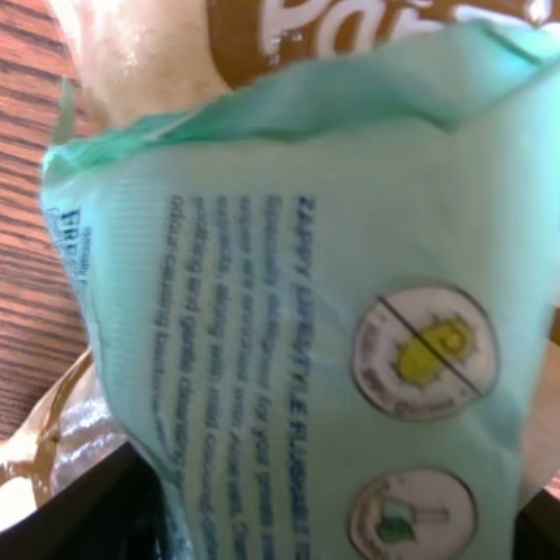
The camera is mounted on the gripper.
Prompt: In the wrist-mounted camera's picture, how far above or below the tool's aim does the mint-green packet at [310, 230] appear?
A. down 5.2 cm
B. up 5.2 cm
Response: B

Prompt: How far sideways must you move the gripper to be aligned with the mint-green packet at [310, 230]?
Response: right 0.1 cm

